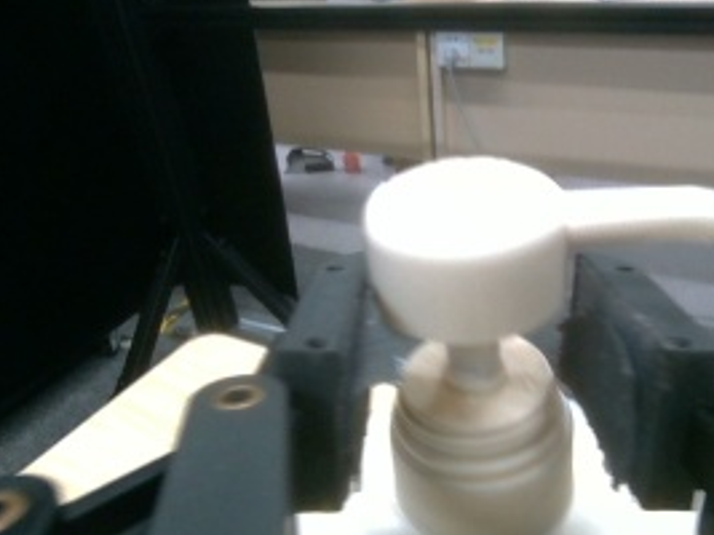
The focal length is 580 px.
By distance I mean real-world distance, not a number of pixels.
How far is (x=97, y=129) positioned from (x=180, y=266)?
347mm

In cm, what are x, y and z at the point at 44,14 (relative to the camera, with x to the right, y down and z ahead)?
(-58.0, -47.4, 114.7)

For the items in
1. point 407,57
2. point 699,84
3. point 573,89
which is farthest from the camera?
point 407,57

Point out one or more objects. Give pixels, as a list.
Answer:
- pump bottle [485,341]

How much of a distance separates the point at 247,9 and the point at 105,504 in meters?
1.131

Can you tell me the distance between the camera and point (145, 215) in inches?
56.83

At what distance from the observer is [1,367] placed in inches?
49.98

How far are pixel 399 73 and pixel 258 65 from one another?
1.404ft

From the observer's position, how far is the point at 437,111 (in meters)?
1.508

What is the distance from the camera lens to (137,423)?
42.5 centimetres

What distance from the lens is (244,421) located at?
0.066 m

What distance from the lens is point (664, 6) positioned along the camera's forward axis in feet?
2.476

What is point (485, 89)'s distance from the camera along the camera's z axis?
1.418m

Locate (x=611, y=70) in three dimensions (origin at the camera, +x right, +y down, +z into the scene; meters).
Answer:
(0.573, -0.444, 1.247)

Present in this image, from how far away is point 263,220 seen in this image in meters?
1.433

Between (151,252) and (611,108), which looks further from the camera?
(151,252)

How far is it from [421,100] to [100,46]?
2.433 ft

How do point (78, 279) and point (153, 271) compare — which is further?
point (153, 271)
